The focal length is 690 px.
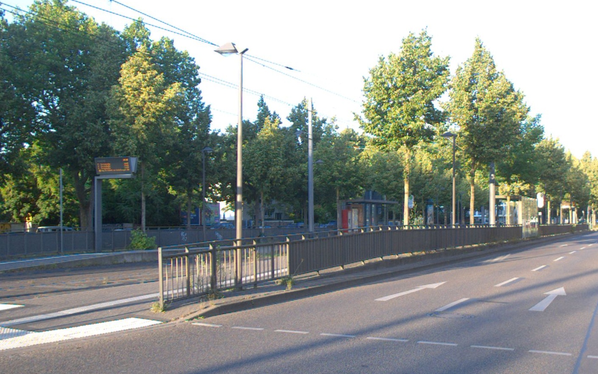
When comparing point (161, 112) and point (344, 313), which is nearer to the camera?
point (344, 313)

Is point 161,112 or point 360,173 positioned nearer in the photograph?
point 161,112

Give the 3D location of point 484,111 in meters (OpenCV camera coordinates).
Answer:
(8.75, -3.39, 32.03)

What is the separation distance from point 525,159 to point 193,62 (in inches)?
1072

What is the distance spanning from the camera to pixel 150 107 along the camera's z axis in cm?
2818

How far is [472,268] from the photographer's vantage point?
73.1 ft

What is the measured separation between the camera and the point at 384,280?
17768 mm

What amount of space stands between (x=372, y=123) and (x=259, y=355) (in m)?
17.6

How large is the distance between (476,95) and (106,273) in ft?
65.6

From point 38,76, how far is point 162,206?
117 ft

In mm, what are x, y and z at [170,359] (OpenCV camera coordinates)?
(-1415, 1826, 7698)

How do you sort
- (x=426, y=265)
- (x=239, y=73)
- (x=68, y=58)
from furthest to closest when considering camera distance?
(x=68, y=58) → (x=426, y=265) → (x=239, y=73)

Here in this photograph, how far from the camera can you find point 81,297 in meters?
12.9

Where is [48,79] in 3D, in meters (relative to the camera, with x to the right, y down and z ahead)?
(-15.31, -6.30, 43.64)

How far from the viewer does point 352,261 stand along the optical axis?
1770 cm

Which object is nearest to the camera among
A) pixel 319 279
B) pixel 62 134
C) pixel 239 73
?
pixel 239 73

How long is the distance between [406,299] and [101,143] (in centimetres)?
3125

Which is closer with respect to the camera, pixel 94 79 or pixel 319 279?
pixel 319 279

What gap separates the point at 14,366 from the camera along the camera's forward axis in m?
7.33

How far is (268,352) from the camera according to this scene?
26.6 feet

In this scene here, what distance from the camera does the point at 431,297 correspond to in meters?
13.8

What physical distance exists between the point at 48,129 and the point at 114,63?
7.87 metres

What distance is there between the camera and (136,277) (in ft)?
59.3
